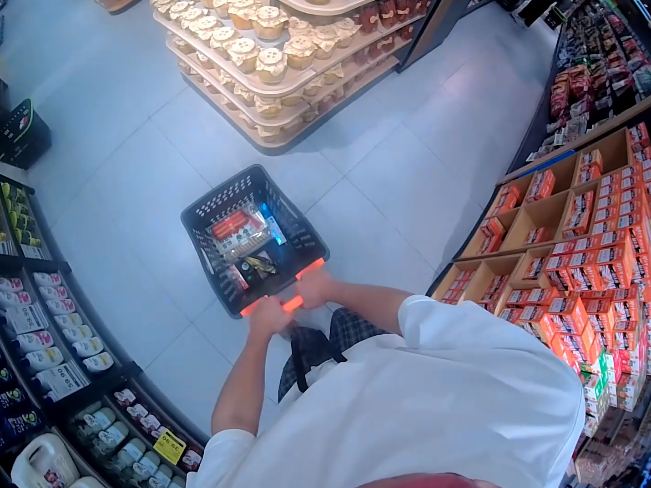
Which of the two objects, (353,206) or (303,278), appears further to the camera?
(353,206)

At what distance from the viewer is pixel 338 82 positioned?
1262 millimetres

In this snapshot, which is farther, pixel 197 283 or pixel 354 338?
pixel 197 283

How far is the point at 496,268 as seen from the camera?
1.218 meters

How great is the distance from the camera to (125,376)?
110.4 cm

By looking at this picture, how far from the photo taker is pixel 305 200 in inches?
57.37

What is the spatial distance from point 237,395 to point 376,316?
11.10 inches

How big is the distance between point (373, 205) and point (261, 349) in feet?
3.931

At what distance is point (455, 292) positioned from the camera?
1394mm

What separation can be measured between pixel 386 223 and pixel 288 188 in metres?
0.591

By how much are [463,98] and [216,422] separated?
7.936 feet

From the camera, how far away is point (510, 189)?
1556 millimetres

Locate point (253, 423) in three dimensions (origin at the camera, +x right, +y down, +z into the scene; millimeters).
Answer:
(-110, 299, 387)

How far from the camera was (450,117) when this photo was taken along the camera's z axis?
1.853m

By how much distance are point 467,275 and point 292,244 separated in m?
0.998

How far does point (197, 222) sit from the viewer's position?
3.448 feet

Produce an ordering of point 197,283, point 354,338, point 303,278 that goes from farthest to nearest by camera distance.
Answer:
point 197,283 → point 354,338 → point 303,278

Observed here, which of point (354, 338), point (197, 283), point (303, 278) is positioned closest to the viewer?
point (303, 278)

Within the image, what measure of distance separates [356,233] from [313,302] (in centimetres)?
92.2

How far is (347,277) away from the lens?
1456mm

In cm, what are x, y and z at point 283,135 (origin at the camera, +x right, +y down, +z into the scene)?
(-21.3, -57.2, 139.1)

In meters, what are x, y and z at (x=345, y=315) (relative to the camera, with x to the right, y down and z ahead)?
(0.068, 0.231, 0.893)

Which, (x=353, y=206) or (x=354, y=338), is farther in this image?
(x=353, y=206)
